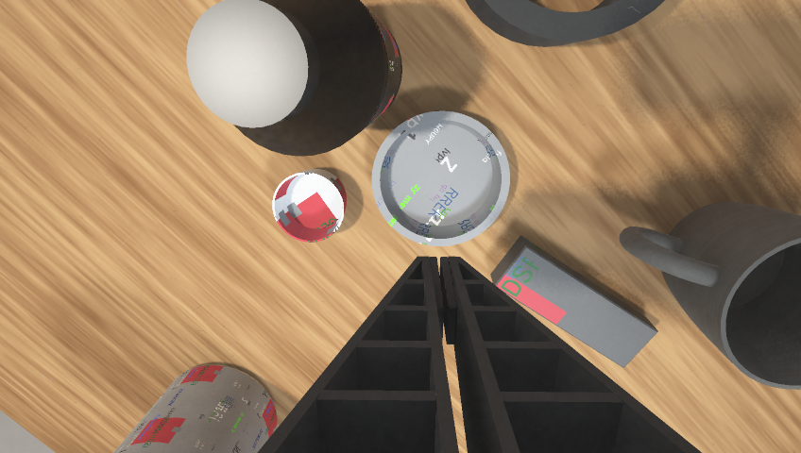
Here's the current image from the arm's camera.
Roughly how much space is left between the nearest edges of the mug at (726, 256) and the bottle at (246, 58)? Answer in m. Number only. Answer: 0.13
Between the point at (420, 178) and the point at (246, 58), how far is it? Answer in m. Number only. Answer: 0.15
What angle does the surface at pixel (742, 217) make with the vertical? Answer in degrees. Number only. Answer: 4
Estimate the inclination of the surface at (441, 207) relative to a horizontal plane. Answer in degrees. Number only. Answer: 0
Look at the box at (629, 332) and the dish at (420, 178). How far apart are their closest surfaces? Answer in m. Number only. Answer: 0.02
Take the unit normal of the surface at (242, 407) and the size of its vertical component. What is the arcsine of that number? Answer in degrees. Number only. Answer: 0
